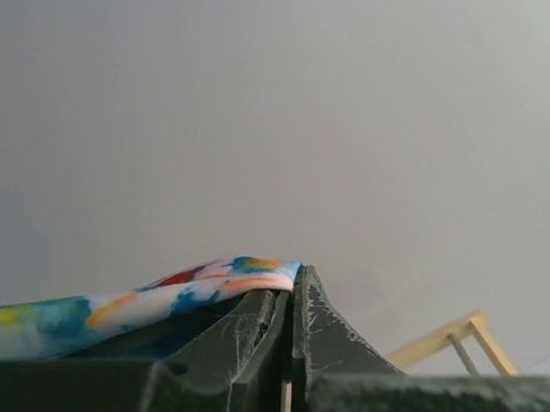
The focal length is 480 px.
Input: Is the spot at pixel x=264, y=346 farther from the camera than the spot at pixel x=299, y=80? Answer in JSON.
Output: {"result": false}
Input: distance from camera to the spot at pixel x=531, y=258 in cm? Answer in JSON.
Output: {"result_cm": 73.8}
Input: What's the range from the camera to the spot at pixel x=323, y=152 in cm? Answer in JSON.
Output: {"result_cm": 54.1}
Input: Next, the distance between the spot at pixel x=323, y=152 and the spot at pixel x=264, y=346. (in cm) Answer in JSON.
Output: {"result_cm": 46.6}
